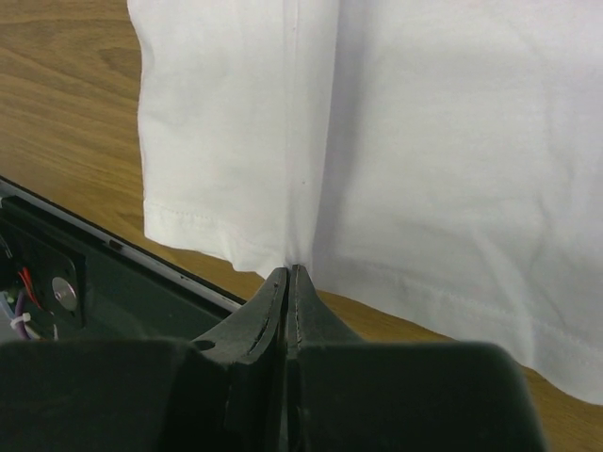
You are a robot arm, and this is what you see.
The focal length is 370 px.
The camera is 14.4 cm above the tabletop.
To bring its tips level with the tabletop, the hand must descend 2.8 cm.
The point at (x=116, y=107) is 0.0 cm above the tabletop.
